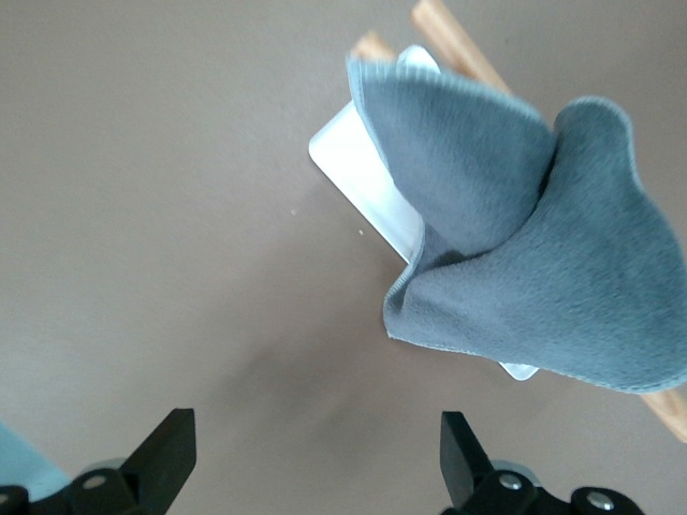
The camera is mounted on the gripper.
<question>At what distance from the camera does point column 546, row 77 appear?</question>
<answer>29.5 centimeters or so.</answer>
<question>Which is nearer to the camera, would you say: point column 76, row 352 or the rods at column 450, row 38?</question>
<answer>The rods at column 450, row 38.</answer>
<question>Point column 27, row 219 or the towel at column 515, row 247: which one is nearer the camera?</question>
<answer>The closer one is the towel at column 515, row 247.</answer>
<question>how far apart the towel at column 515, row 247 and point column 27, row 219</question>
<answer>approx 30.8 centimeters</answer>
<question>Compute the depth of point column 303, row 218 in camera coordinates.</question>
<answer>The camera is 29.4 centimeters from point column 303, row 218.</answer>
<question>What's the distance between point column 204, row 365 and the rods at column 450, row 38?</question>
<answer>I get 25.9 centimeters.</answer>
